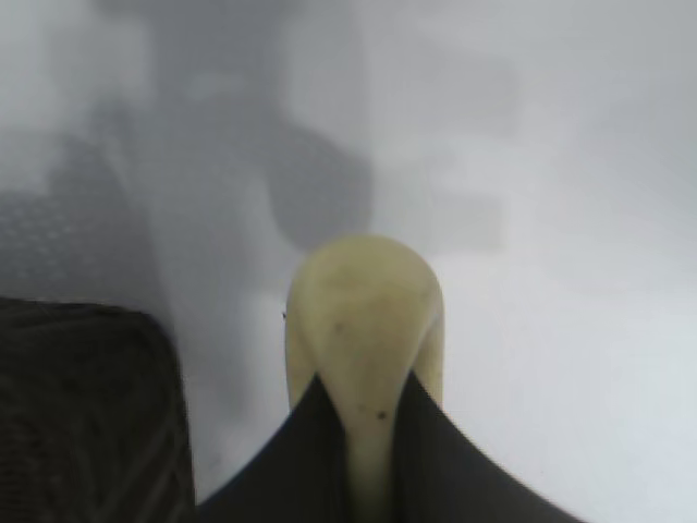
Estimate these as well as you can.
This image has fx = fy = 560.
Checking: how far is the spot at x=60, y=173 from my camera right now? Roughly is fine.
From where the picture was taken, the spot at x=60, y=173 is about 0.25 meters away.
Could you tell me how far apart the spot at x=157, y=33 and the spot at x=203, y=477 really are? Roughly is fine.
distance from the spot at x=157, y=33 to the spot at x=203, y=477 is roughly 0.19 meters
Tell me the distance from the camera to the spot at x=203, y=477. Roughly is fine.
The depth of the spot at x=203, y=477 is 0.26 meters.
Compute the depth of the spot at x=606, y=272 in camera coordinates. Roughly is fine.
From the lens, the spot at x=606, y=272 is about 0.21 meters away.
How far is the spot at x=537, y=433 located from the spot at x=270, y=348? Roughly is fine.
In the real scene, the spot at x=537, y=433 and the spot at x=270, y=348 are separated by 0.11 meters, point to point.
